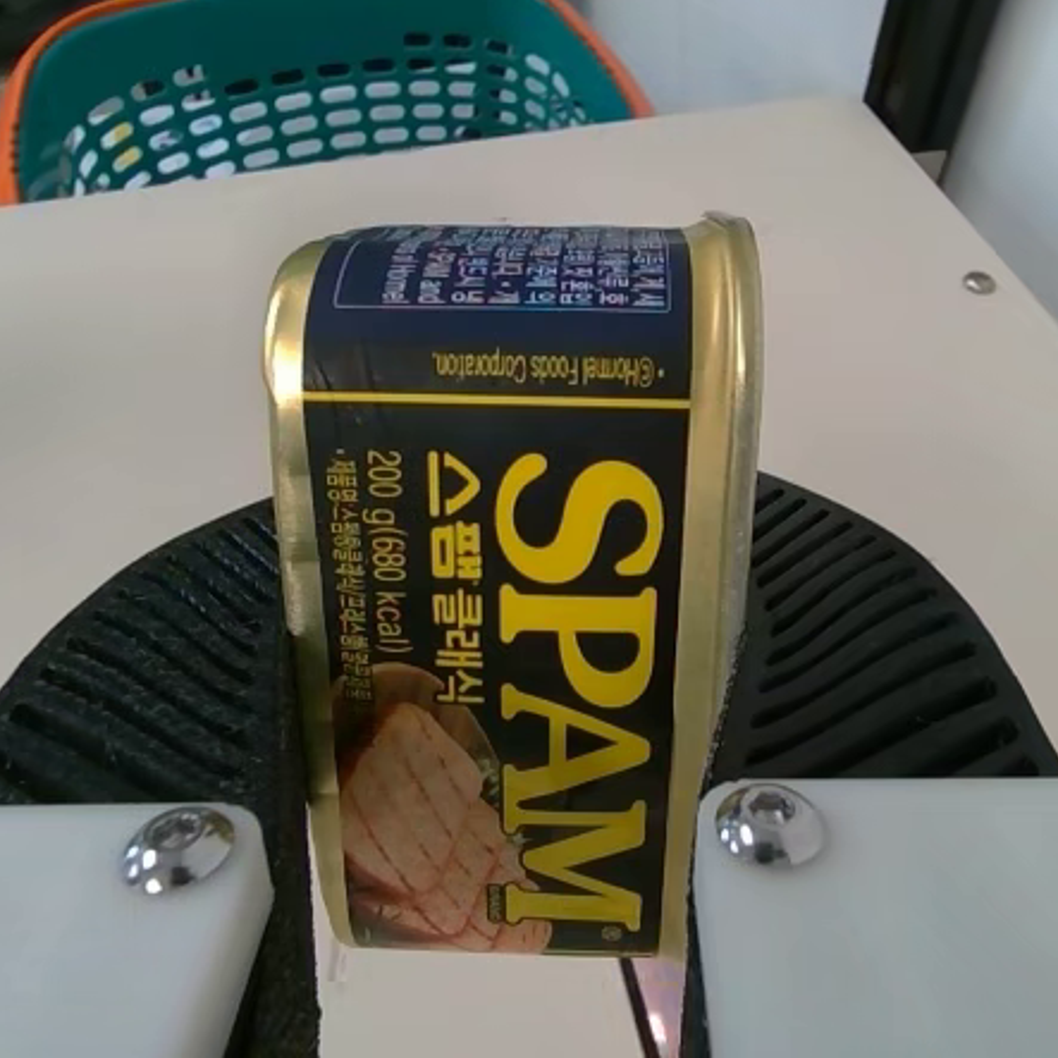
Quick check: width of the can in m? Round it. About 0.04 m.
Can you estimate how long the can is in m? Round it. I'd say 0.08 m.
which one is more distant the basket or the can Farther: the basket
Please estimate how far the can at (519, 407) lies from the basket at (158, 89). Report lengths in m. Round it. Roughly 0.66 m.
